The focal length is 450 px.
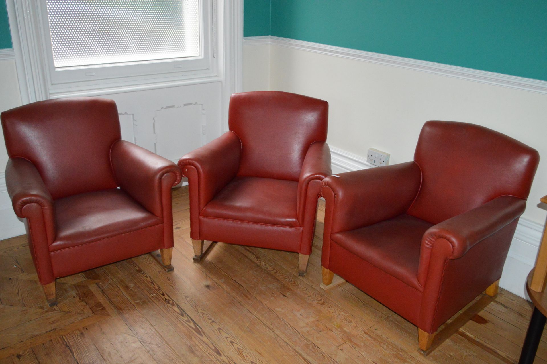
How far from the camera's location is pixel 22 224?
112 inches

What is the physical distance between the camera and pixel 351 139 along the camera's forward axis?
3316 millimetres

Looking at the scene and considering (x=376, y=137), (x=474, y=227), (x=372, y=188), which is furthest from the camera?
(x=376, y=137)

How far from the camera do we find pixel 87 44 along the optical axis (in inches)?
118

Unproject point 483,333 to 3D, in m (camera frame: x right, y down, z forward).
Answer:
(1.03, 0.74, 2.18)

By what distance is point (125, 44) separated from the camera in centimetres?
317

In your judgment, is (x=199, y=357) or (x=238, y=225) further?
(x=238, y=225)

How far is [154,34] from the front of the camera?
3297 mm

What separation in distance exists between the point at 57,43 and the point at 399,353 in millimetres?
2710

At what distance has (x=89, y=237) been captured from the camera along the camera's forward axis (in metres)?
2.17

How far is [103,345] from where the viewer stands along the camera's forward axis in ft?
6.58

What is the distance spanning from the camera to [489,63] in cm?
239

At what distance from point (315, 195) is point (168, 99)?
5.30 feet

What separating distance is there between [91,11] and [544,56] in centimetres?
268

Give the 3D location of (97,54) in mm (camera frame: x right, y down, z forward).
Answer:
(-1209, -874, 3057)

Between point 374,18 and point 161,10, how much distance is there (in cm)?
154

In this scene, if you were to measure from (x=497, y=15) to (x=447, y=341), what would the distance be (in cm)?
166

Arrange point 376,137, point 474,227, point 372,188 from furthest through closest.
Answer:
point 376,137 → point 372,188 → point 474,227

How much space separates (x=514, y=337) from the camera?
7.11 feet

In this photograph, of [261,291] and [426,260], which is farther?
[261,291]

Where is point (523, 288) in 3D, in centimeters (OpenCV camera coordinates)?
(137, 58, 245)

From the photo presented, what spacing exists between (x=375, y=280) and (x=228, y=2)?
2.37 metres

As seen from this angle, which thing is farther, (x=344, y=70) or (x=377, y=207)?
(x=344, y=70)
